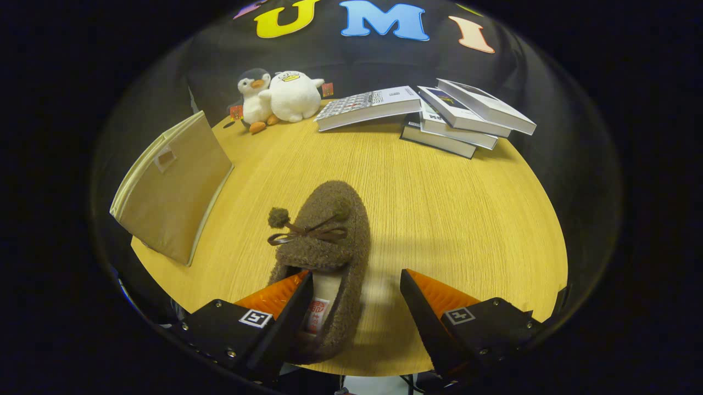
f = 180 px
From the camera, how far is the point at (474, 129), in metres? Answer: 0.258
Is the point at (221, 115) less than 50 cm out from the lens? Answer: No
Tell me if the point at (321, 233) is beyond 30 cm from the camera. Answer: No
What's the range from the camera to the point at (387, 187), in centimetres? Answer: 28.0
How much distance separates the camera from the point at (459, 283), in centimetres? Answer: 17.5
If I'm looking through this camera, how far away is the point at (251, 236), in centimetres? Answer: 23.4
